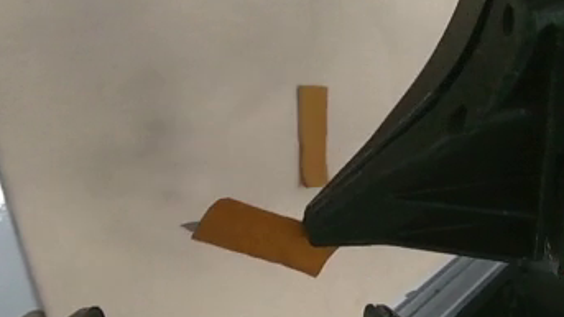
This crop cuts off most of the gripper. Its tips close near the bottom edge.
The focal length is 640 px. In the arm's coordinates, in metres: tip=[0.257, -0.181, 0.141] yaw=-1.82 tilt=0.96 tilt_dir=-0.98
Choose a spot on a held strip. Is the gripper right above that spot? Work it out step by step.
Held strip: pixel (262, 235)
Going straight down, the gripper lands at: (2, 221)
Gap right in the picture ≈ 0.068 m
Gap up in the picture ≈ -0.003 m
Picture right, in the arm's axes = (cos(yaw), sin(yaw)) = (cos(-1.82), sin(-1.82)) = (-0.247, -0.969)
Picture up, in the arm's axes = (-sin(yaw), cos(yaw)) = (0.969, -0.247)
Move = gap right * picture right + gap up * picture up = 0.068 * (-0.247, -0.969) + (-0.003) * (0.969, -0.247) = (-0.020, -0.065) m
New position = tip + move = (0.257, -0.181) + (-0.020, -0.065) = (0.237, -0.246) m
Length of the move = sqrt((-0.020)^2 + (-0.065)^2) = 0.068 m
Lined up (within 0.02 m)? 0.068 >= 0.02, so no
